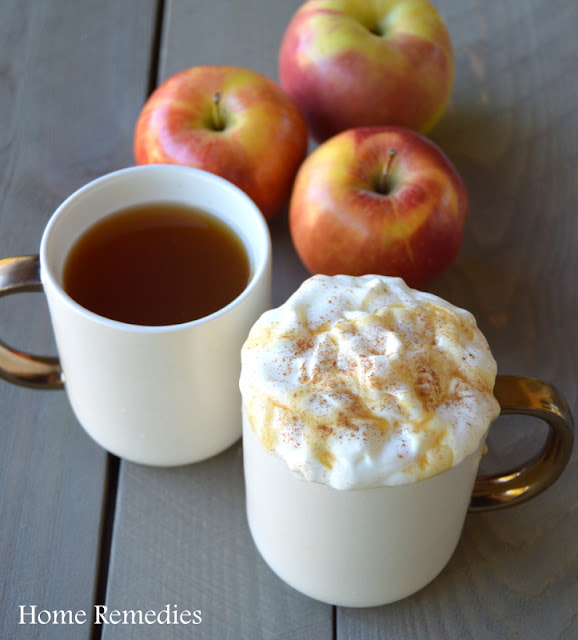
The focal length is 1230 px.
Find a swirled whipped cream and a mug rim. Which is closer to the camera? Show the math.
Swirled whipped cream: pixel (368, 381), depth ≈ 40.5 cm
Mug rim: pixel (187, 174), depth ≈ 48.4 cm
Depths: 40.5 < 48.4
Answer: swirled whipped cream
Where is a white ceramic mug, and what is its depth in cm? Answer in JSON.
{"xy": [390, 517], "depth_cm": 40.8}
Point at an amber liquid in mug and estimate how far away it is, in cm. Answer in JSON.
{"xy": [157, 266], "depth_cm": 49.6}
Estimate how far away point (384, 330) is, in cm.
41.8
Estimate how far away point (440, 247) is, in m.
0.522
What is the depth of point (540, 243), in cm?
56.9
